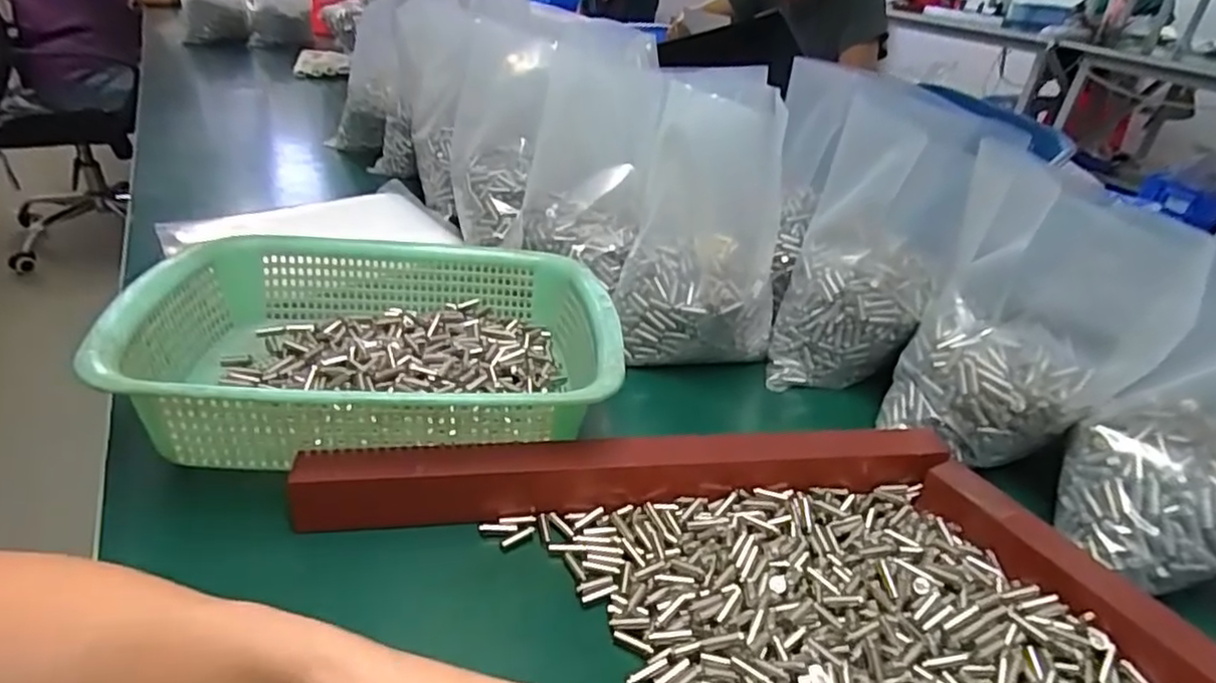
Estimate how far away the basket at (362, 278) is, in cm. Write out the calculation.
Endpoints: (75, 351), (625, 351)
Real span ≈ 37.6 cm
Apparent span = 625 - 75 = 550 px
Focal length ≈ 670 px
Distance = focal length × real span / apparent span = 670 × 37.6 / 550 = 45.8 cm
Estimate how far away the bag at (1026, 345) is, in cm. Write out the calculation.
Endpoints: (889, 427), (1165, 215)
Real span ≈ 22.8 cm
Apparent span = √((1165 - 889)² + (427 - 215)²) = 348 px
Distance = focal length × real span / apparent span = 670 × 22.8 / 348 = 43.9 cm
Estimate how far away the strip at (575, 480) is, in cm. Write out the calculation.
Endpoints: (285, 493), (948, 455)
Real span ≈ 40.4 cm
Apparent span = √((948 - 285)² + (493 - 455)²) = 664 px
Distance = focal length × real span / apparent span = 670 × 40.4 / 664 = 40.8 cm
